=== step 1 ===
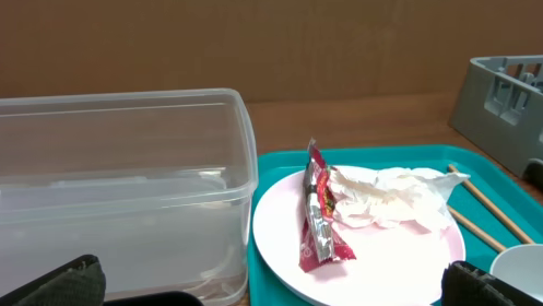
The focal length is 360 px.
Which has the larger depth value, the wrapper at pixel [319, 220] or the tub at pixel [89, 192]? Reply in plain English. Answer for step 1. the tub
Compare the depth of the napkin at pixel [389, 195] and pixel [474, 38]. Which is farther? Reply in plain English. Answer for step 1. Pixel [474, 38] is further.
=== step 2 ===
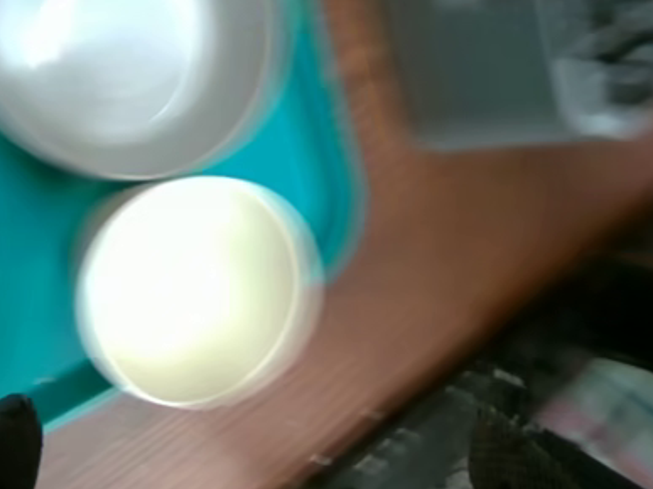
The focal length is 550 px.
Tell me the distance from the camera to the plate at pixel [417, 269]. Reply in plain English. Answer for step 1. 30.3 centimetres from the camera.
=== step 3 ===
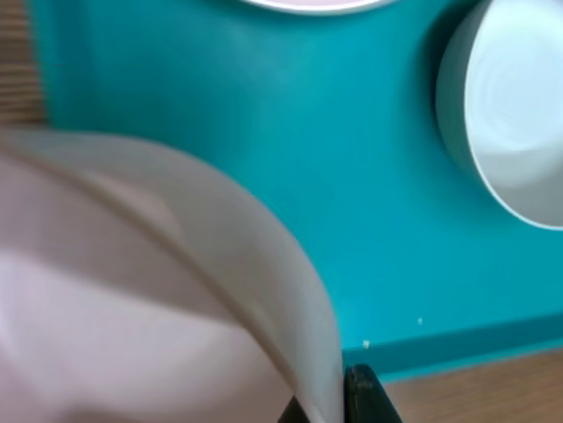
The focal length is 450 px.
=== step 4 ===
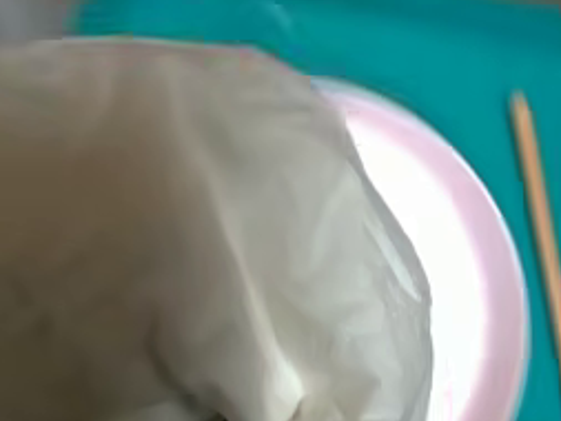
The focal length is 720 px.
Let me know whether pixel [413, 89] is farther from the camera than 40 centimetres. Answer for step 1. Yes.
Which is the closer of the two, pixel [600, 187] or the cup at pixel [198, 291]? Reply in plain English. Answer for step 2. That would be the cup at pixel [198, 291].
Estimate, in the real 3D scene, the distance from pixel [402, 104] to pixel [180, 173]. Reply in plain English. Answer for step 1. I get 41.2 centimetres.
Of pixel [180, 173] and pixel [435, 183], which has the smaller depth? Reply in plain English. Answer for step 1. That would be pixel [435, 183].
